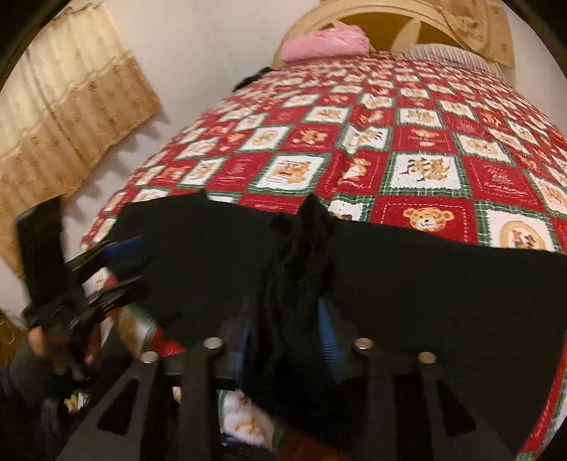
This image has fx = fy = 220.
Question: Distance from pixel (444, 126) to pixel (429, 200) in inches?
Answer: 8.8

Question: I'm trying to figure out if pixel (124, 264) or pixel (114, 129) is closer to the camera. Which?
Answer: pixel (124, 264)

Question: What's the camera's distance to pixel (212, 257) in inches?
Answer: 7.9

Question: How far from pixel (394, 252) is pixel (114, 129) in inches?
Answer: 63.8

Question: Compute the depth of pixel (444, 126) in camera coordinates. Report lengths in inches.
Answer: 9.6

